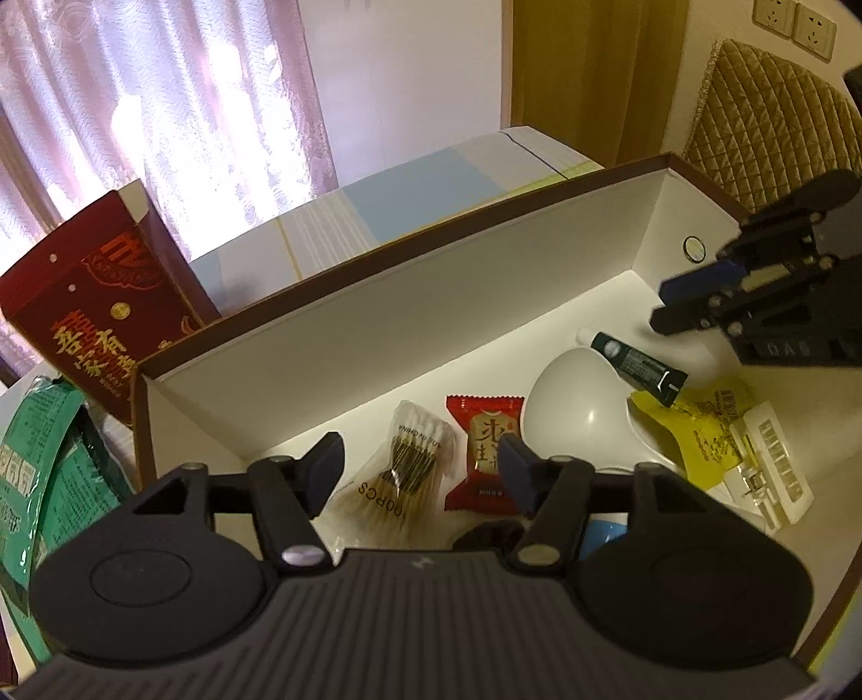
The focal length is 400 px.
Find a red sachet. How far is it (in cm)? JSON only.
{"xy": [486, 419], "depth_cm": 21.4}
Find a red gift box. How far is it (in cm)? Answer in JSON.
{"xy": [106, 290], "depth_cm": 16.6}
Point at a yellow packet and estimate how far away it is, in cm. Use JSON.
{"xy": [699, 419], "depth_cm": 20.4}
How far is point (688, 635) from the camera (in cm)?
3.4
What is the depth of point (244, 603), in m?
0.044
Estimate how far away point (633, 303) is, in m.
0.285
